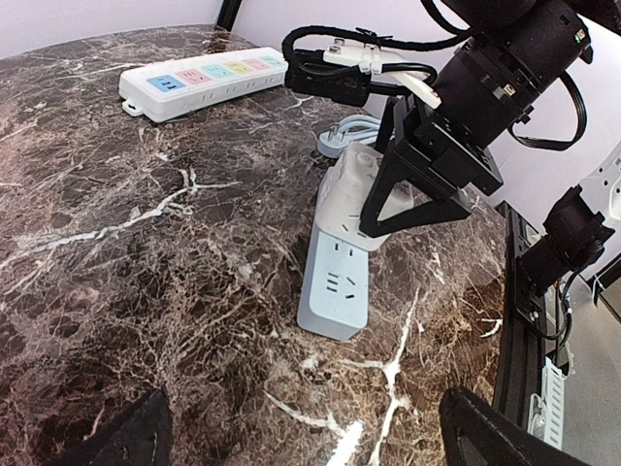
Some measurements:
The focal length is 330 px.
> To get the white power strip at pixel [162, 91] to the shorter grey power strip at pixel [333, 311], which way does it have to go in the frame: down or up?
down
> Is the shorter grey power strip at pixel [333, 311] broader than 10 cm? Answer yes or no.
no
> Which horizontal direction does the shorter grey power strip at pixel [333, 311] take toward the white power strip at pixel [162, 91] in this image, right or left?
left
